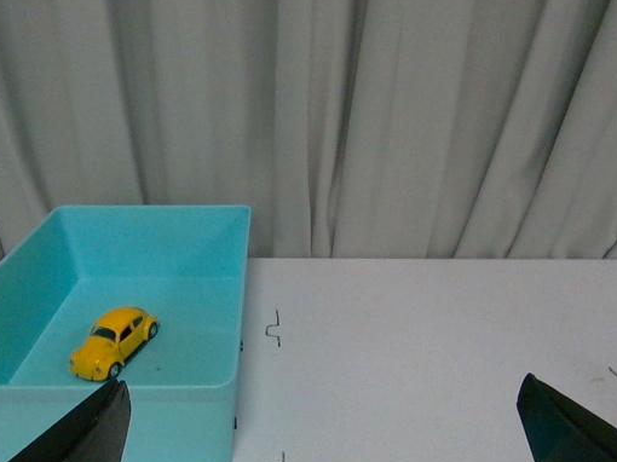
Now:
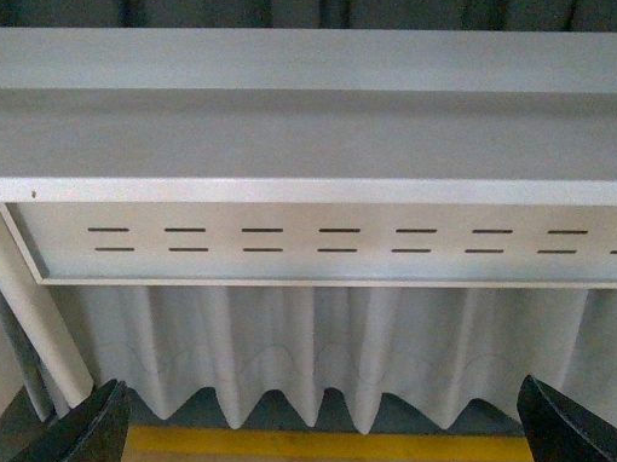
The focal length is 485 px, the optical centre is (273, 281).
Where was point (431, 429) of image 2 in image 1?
hidden
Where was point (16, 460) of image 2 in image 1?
on the gripper
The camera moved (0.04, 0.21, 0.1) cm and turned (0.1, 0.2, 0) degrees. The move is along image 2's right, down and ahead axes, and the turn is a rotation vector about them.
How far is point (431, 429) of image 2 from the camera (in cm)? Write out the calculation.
In image 1: hidden, so can't triangulate
Estimated depth ≈ 81.0 cm
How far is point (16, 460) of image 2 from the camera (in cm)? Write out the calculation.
In image 1: it moves with the camera, so can't triangulate
Estimated depth ≈ 7.3 cm
